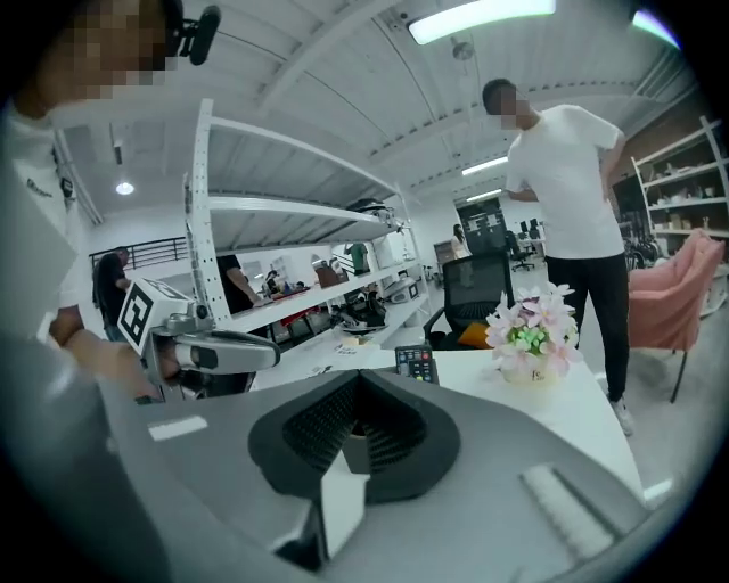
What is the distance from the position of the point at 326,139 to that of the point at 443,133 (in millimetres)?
1679

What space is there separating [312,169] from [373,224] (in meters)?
0.640

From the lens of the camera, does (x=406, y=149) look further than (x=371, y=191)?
Yes

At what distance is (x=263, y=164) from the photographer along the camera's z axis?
0.841 metres

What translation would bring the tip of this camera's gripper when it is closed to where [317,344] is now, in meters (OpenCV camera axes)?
(-0.307, 0.355, 1.050)

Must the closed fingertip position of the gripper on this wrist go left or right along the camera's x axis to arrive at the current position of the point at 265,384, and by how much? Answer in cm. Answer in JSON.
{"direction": "left", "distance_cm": 46.1}

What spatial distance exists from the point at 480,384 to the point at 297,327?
277.7 centimetres

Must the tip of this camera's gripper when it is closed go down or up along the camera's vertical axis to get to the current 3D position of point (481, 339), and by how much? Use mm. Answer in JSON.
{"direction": "down", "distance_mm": 255}

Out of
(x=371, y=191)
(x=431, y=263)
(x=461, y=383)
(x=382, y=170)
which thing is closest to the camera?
(x=461, y=383)

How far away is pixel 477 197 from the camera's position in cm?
442.1

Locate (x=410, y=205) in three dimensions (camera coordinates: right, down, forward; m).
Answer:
(1.579, -2.630, 5.194)

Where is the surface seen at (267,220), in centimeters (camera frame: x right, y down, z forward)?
(-47.8, -33.4, 77.6)

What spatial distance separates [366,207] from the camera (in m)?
1.407

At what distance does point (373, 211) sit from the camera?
1.395 metres

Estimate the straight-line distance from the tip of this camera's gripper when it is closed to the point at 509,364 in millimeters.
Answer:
293

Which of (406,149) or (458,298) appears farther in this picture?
(406,149)

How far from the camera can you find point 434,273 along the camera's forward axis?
5.115 m

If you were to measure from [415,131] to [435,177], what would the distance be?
2.096 m

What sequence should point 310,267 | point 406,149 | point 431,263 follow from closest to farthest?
point 406,149
point 310,267
point 431,263

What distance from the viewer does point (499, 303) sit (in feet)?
3.102

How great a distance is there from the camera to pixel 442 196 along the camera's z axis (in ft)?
15.670

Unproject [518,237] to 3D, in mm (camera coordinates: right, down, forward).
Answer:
(4507, -1410, 3853)

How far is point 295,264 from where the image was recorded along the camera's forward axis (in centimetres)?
478.8

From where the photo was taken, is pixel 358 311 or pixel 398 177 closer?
pixel 358 311

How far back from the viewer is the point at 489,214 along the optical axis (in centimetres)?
441.6

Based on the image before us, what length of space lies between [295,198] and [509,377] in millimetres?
1767

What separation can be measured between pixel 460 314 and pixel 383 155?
2684 mm
